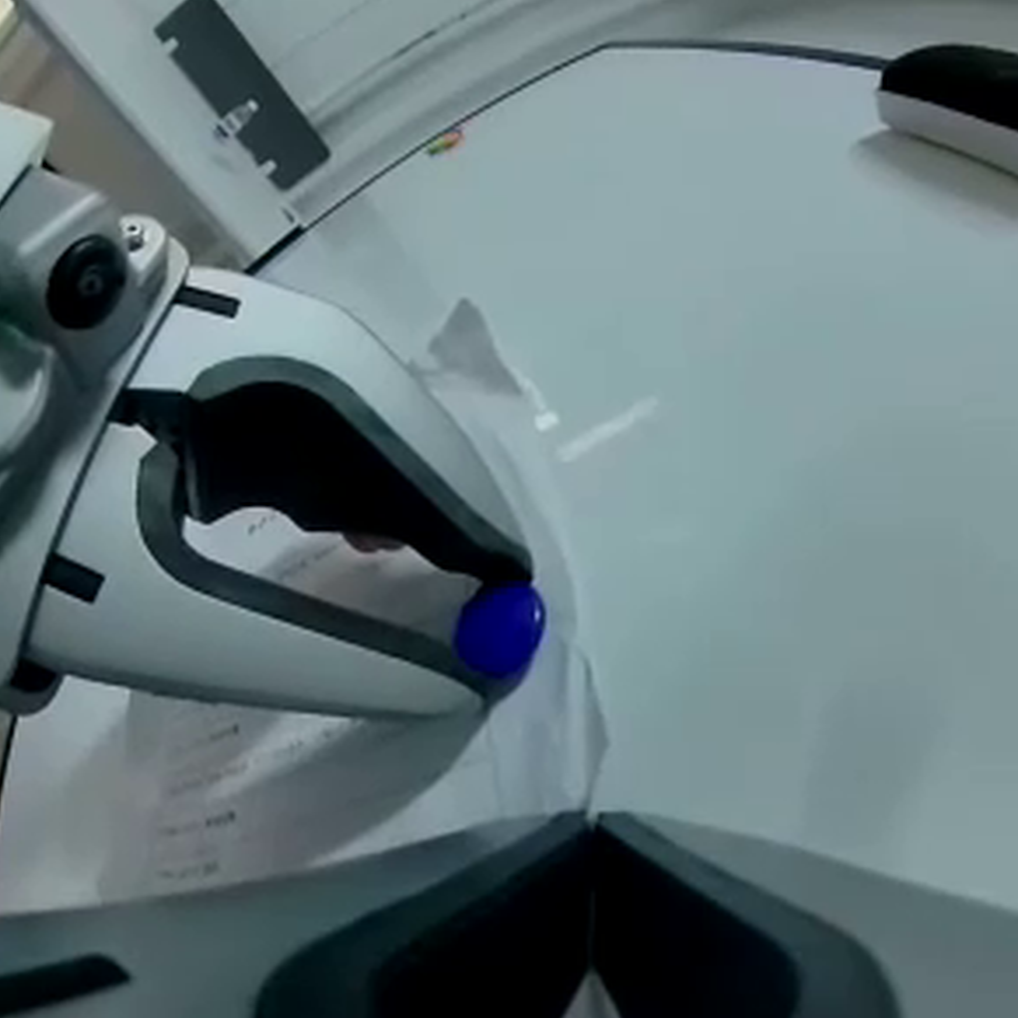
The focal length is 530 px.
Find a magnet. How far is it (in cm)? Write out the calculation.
Location: (498, 624)
Endpoints: (462, 609), (537, 646)
Size in pixels = sqrt((537 - 462)^2 + (646 - 609)^2) = 84 px
Real size: about 2.2 cm
Distance = focal length * real size / size in pixels = 530 * 2.2 / 84 = 13.9 cm
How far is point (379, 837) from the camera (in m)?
0.14
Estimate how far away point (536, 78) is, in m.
0.61
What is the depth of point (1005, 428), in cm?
11.2
